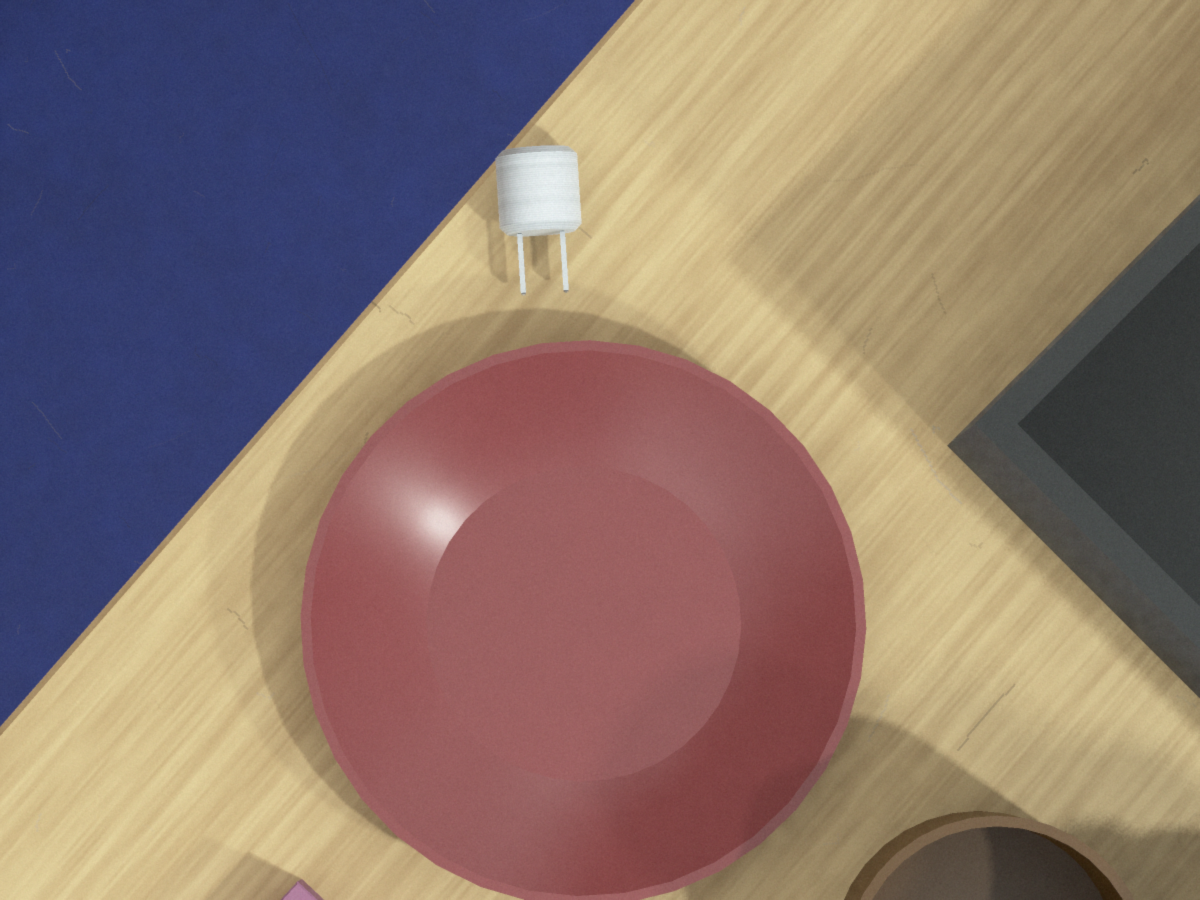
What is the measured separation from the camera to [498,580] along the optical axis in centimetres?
160.4

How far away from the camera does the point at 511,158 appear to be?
159.1 cm

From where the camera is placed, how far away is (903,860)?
1.53m

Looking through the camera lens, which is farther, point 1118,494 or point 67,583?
point 67,583

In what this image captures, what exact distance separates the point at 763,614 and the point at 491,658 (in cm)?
8.2

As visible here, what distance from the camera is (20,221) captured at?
8.116ft

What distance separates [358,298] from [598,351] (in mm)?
893

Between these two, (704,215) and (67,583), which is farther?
(67,583)

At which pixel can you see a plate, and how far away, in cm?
(583, 622), 160.3 cm

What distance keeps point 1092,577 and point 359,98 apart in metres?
0.96

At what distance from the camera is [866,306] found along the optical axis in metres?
1.61

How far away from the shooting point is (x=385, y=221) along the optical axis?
97.39 inches

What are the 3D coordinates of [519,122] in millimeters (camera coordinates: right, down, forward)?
(-37, -151, 2476)

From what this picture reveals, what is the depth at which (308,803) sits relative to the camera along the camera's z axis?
160.5 centimetres

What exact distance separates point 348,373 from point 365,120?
875 mm

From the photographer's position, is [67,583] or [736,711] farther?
[67,583]

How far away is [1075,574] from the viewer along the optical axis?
1.61 m

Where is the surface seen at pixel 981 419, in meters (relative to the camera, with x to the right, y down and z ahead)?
(0.106, -0.008, 1.490)
